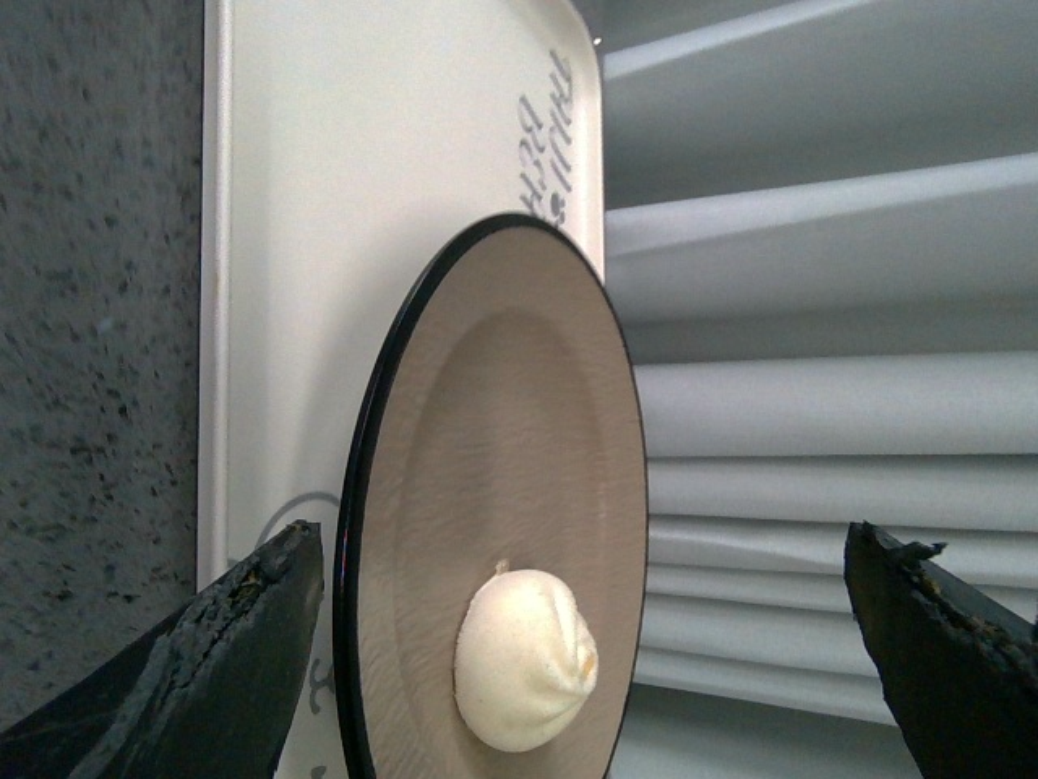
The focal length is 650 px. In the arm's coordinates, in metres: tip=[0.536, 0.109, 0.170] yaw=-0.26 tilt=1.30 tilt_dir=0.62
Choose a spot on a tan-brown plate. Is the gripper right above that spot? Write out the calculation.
Tan-brown plate: pixel (498, 450)
Spot straight below the gripper: (115, 552)
Error right in the image ≈ 0.121 m
Error up in the image ≈ 0.048 m
Image right, in the arm's axes = (cos(yaw), sin(yaw)) = (cos(-0.26), sin(-0.26)) = (0.966, -0.257)
Image up, in the arm's axes = (-sin(yaw), cos(yaw)) = (0.257, 0.966)
Move = error right × image right + error up × image up = 0.121 × (0.966, -0.257) + 0.048 × (0.257, 0.966) = (0.129, 0.015) m
Goal = tip + move = (0.536, 0.109) + (0.129, 0.015) = (0.665, 0.124) m
Distance to move = √(0.129² + 0.015²) = 0.130 m
Lined up (within 0.02 m)? 0.130 ≥ 0.02, so no
